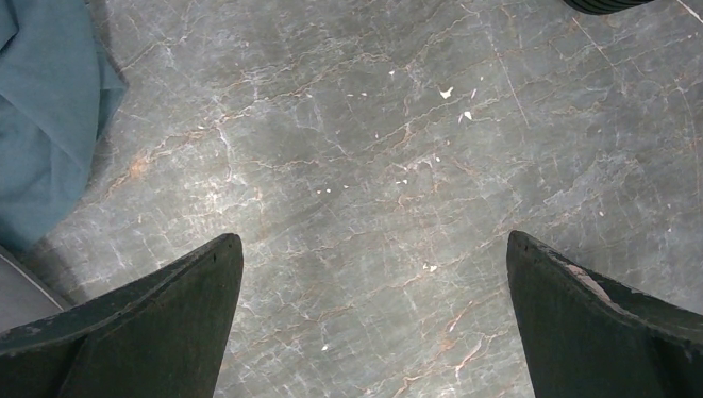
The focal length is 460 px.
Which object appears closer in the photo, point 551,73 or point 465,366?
point 551,73

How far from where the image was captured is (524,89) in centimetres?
36.2

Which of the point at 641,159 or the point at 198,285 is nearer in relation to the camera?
the point at 198,285

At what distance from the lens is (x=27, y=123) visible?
28.3 cm

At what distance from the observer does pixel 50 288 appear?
0.34m

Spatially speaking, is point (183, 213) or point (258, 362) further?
point (258, 362)

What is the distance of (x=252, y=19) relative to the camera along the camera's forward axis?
1.048 feet

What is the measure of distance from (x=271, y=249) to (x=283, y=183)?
0.172 ft

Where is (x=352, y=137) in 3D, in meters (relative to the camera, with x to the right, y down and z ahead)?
(0.001, -0.047, 0.349)

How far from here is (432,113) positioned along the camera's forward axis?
1.162 ft

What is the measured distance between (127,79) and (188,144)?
0.189 feet

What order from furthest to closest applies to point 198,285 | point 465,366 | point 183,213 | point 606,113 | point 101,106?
point 465,366 → point 606,113 → point 183,213 → point 101,106 → point 198,285

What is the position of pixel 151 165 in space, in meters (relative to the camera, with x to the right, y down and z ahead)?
(-0.140, -0.024, 0.331)

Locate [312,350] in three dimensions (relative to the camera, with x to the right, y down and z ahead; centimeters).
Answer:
(-3.2, 12.4, 38.3)

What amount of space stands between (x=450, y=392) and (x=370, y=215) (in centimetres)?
18.4

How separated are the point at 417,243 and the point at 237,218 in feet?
0.47

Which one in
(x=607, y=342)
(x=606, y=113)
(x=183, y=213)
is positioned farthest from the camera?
(x=606, y=113)

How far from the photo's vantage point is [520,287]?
132 millimetres

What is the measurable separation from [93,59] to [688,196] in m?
0.50

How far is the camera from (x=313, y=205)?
35.6cm

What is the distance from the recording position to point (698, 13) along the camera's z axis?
0.37 meters

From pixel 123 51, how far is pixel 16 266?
0.15m

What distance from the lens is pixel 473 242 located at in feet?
1.26
